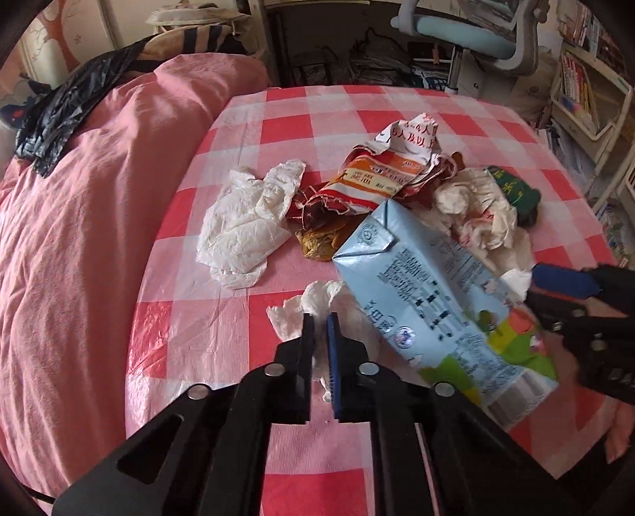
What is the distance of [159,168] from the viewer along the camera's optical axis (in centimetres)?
20.0

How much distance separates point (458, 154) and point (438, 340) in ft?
0.566

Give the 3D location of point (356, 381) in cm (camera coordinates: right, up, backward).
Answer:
(1.3, -4.1, -7.5)

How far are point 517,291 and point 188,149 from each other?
0.316m

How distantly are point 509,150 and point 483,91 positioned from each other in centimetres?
82.9

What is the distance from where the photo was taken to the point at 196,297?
0.147 metres

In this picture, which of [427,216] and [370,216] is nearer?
[370,216]

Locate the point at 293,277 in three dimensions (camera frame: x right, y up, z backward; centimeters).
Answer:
(-1.5, -1.2, -15.2)

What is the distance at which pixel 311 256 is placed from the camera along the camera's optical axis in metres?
0.151

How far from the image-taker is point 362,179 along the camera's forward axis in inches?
5.24

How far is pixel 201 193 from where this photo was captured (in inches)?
7.76

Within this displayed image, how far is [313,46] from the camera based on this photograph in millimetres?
1049

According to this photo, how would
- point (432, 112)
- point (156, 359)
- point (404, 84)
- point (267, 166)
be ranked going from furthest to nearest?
point (404, 84) > point (432, 112) > point (267, 166) > point (156, 359)

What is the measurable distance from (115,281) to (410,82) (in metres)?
1.509

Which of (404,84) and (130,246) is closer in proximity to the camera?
(130,246)

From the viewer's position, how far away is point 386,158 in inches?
6.28

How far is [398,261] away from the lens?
101 mm
